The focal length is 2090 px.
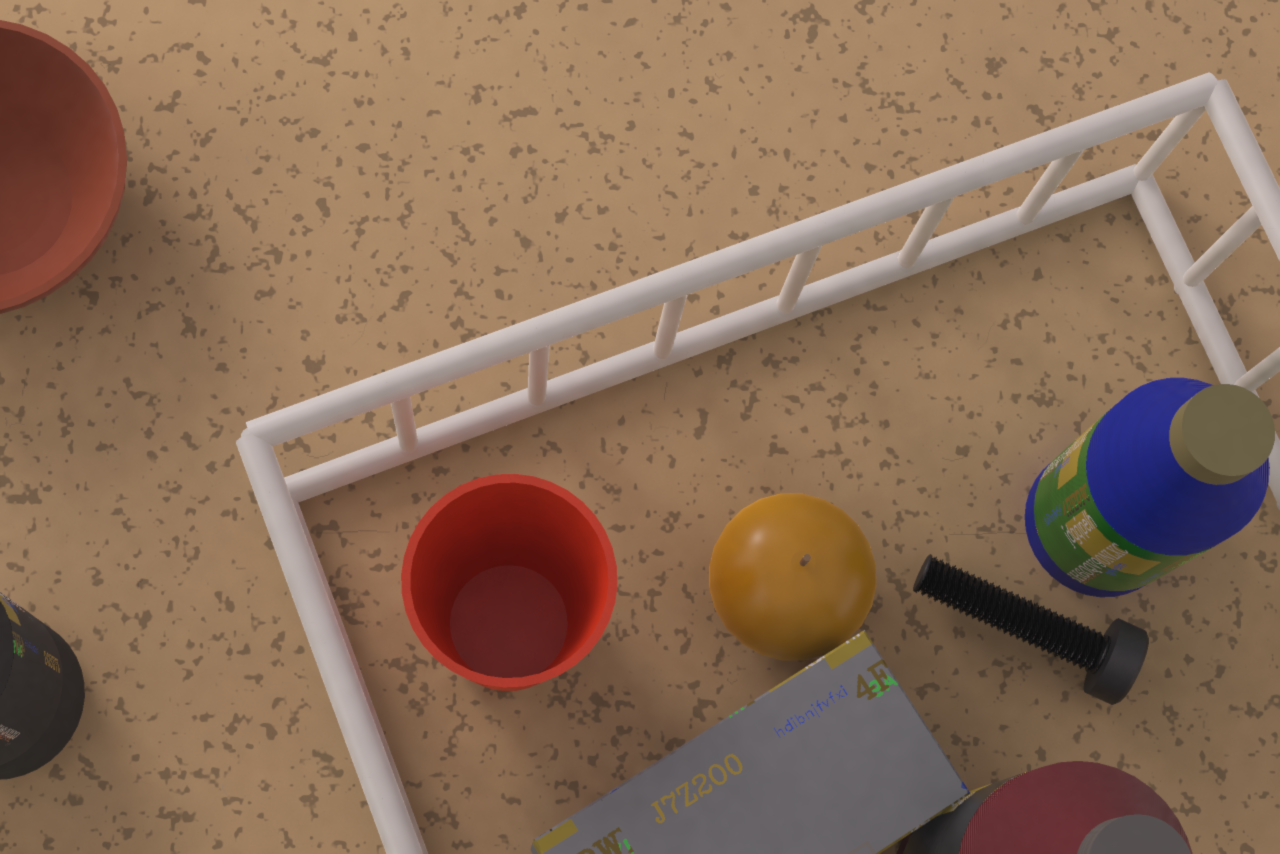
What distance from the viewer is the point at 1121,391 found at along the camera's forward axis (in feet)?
2.681

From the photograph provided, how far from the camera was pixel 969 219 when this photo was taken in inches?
32.70

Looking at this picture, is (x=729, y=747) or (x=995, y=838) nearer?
(x=995, y=838)

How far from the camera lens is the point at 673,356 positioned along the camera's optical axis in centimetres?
79.8

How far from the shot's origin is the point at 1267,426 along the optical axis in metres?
0.663

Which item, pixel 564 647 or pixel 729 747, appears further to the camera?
pixel 564 647

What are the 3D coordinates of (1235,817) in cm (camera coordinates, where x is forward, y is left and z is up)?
(78.0, -22.2, -14.5)

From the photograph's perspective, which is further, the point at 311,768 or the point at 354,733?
the point at 311,768

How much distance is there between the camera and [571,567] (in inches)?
29.23

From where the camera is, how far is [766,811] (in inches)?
27.41

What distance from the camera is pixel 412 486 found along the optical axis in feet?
2.592

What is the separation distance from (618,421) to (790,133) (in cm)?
13.8

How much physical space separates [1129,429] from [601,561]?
18.1 centimetres

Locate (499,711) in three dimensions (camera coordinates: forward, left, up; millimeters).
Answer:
(772, 52, -105)

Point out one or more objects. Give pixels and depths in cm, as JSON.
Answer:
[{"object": "bottle", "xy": [1151, 485], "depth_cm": 68.6}, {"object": "box", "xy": [783, 775], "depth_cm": 70.0}]

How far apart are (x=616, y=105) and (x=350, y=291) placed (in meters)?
0.130

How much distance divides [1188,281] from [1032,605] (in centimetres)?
14.6

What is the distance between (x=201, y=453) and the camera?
788 mm
